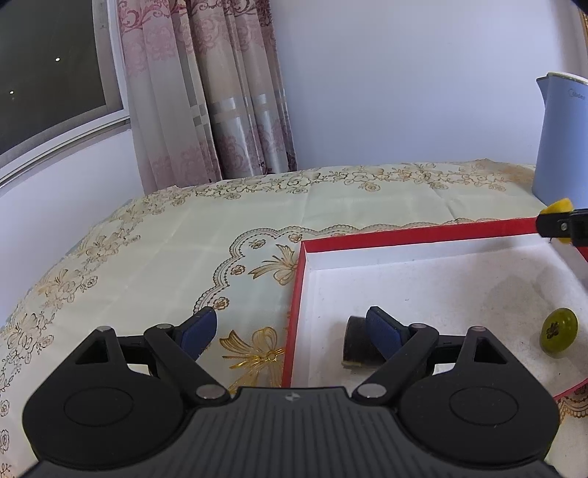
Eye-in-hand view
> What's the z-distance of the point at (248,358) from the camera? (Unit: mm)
200
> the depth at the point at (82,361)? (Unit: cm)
6.6
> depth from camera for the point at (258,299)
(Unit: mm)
257
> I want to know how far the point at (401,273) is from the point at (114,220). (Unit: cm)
56.9
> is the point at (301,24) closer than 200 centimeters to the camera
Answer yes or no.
yes
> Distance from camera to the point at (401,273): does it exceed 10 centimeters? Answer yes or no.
yes
